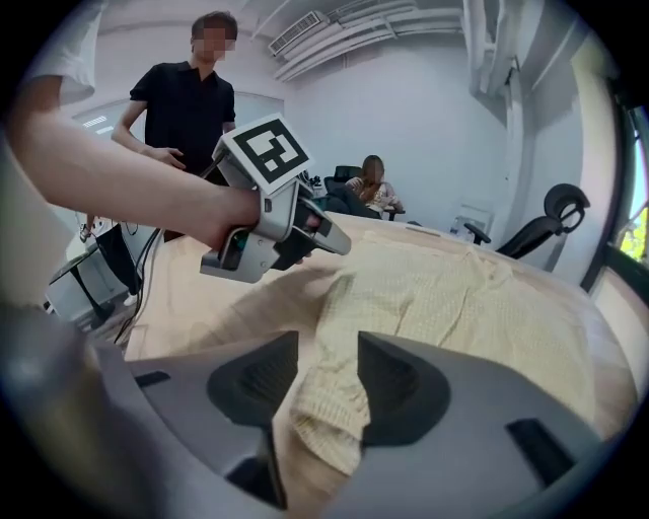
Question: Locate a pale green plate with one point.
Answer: No pale green plate visible.

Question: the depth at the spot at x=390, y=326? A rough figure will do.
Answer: 6in.

